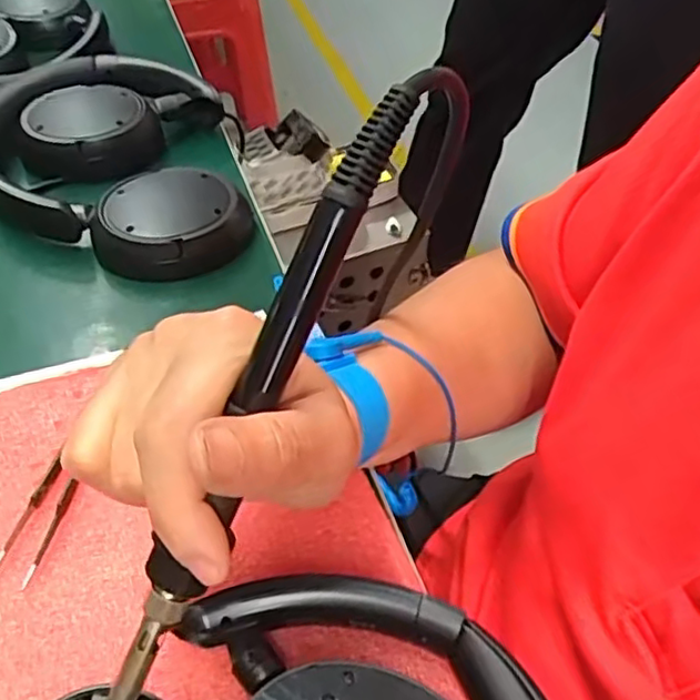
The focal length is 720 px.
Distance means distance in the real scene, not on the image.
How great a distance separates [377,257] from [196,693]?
0.473 metres

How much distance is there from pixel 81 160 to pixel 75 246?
2.49 inches

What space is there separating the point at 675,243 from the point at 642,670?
5.93 inches

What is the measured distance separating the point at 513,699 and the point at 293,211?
49.5cm

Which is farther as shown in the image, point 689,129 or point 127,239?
point 127,239

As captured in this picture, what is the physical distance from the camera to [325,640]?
0.864ft

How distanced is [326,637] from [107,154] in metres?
0.320

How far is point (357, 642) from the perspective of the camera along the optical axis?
0.264 m

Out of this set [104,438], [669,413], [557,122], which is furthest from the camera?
[557,122]

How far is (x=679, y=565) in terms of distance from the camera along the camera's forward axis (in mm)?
248

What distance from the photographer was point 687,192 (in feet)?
0.876

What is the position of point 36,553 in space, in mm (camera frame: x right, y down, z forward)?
(-127, 82, 278)

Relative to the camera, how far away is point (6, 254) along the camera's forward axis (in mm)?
407

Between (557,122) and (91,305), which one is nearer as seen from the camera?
(91,305)

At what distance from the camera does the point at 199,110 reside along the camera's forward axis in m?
0.475

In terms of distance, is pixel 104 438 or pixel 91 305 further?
pixel 91 305

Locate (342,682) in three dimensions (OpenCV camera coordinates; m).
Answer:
(-0.003, 0.106, 0.228)

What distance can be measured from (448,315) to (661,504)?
12.6 centimetres

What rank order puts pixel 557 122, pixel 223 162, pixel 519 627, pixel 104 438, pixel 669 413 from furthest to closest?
pixel 557 122
pixel 223 162
pixel 519 627
pixel 669 413
pixel 104 438

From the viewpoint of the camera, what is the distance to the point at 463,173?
3.398ft

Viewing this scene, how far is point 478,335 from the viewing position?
0.339m

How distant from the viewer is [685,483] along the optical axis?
0.252 meters

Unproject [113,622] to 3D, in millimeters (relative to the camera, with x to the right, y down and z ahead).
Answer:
(-89, 103, 262)
